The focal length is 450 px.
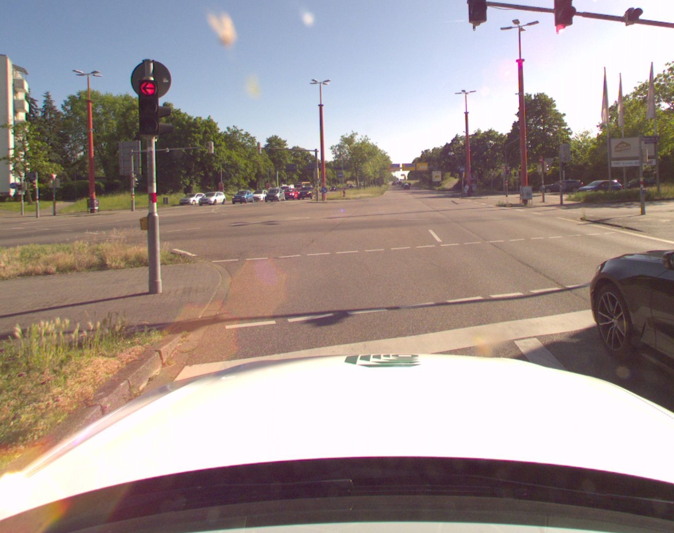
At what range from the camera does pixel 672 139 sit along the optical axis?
3276cm

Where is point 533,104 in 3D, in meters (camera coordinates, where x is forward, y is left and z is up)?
(60.36, -28.71, 22.90)

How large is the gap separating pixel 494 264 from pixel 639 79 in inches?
1474

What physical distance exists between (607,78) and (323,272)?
33.7 meters

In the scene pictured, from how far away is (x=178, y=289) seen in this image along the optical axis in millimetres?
7431

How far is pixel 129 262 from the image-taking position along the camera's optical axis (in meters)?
10.1

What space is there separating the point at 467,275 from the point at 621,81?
35.7m

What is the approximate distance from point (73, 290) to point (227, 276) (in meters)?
2.31

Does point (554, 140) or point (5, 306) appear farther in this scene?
point (554, 140)

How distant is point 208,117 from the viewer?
65.8m

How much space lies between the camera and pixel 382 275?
808 cm

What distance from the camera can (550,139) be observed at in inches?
2257

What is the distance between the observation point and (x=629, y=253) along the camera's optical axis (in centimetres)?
379

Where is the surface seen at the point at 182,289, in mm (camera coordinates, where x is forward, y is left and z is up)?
(7482, 2369, -309)

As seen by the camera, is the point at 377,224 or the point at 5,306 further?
the point at 377,224

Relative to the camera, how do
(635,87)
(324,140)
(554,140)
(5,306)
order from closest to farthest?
(5,306) → (635,87) → (324,140) → (554,140)

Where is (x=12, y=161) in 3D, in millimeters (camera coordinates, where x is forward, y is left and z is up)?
(50878, 34756, 11428)

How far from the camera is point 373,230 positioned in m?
15.6

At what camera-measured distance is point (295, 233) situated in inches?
595

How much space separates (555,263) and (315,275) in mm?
4652

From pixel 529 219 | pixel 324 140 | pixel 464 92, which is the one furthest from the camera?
pixel 464 92

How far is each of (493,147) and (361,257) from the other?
65632 mm
